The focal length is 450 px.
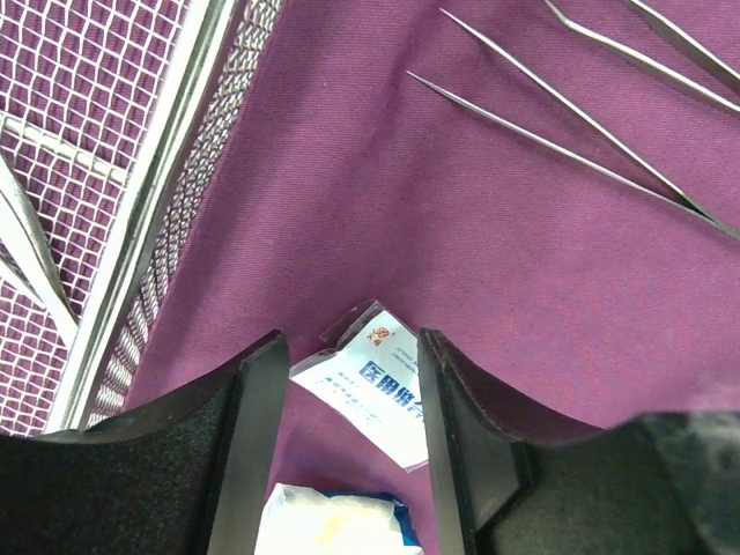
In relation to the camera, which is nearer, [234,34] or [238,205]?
[234,34]

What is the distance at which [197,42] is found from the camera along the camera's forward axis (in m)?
0.068

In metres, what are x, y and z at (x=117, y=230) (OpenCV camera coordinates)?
(-0.043, -0.009, 0.076)

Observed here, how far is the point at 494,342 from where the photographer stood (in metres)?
0.165

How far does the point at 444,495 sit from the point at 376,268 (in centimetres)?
7.6

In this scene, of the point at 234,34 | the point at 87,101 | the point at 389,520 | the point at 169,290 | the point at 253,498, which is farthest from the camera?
the point at 389,520

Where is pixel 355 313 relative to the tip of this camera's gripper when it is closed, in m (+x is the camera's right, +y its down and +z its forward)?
(0.001, -0.008, 0.010)

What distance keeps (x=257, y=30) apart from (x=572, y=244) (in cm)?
11.5

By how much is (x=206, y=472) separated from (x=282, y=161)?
94 mm

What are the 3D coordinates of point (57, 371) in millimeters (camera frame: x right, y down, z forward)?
(-118, 33, 167)

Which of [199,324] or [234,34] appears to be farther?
[199,324]

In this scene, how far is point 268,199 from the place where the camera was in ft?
0.471

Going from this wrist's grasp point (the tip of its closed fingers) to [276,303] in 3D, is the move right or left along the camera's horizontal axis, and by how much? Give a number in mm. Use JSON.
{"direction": "left", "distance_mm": 27}

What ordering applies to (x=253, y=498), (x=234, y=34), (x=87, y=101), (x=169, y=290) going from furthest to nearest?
(x=169, y=290)
(x=87, y=101)
(x=253, y=498)
(x=234, y=34)

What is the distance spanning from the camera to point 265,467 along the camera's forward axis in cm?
11.4

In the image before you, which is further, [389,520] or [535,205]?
[389,520]

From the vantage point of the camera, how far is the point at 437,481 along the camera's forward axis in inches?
4.24

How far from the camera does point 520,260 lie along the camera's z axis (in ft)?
0.501

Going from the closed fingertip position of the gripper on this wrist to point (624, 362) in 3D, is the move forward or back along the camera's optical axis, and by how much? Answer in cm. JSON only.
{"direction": "forward", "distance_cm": 1.9}

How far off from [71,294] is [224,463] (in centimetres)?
10.8

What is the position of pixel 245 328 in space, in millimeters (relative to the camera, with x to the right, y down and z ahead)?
(-46, 16, 161)

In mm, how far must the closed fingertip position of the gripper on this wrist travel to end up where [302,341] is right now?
23

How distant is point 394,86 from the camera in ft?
0.428

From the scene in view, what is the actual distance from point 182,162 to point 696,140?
0.484ft

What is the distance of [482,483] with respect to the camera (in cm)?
6.6

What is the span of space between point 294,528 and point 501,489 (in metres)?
0.142

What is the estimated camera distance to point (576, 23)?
0.125 m
